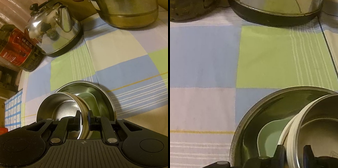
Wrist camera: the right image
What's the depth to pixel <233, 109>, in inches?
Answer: 10.5
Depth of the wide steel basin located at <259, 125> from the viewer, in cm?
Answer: 23.4
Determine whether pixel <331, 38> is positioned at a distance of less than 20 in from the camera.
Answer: yes
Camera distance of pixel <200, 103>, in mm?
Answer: 269
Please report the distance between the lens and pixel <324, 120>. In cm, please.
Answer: 17.8
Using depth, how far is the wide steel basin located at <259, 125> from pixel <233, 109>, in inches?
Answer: 2.0
